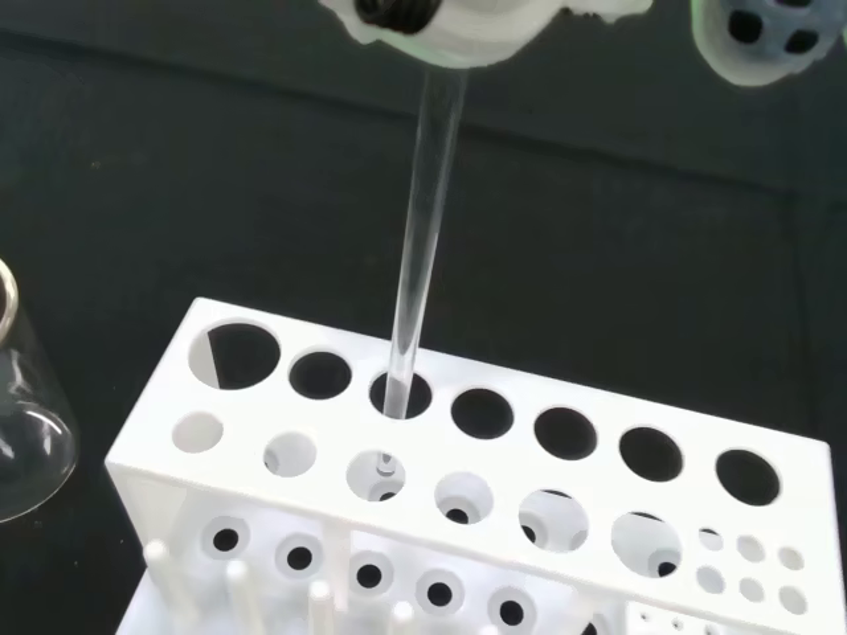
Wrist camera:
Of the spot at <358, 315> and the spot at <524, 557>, the spot at <524, 557> is higher.
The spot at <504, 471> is 88 millimetres above the work surface.
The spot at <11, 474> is 32 millimetres above the work surface.
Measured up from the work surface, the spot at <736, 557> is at 87 millimetres.
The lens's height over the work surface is 323 millimetres.
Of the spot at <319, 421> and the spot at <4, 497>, the spot at <4, 497> is lower.
